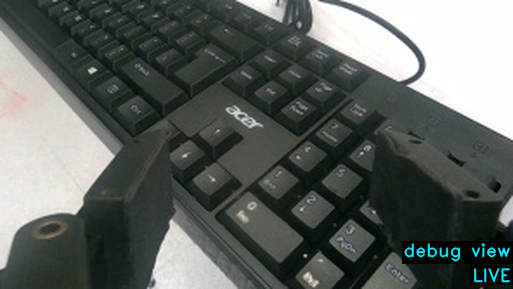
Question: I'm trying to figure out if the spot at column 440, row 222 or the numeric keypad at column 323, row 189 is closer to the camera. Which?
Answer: the spot at column 440, row 222

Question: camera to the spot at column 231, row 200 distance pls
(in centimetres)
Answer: about 16.3 cm

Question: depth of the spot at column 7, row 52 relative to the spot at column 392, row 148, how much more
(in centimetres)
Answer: about 17.4 cm

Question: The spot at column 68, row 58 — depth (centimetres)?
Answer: about 22.8 cm

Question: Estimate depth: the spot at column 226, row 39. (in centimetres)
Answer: about 22.9 cm

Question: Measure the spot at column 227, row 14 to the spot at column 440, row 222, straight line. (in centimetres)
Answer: about 20.9 cm

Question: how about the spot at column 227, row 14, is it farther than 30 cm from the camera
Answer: no

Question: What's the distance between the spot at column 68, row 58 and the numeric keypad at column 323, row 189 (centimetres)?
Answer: about 17.6 cm

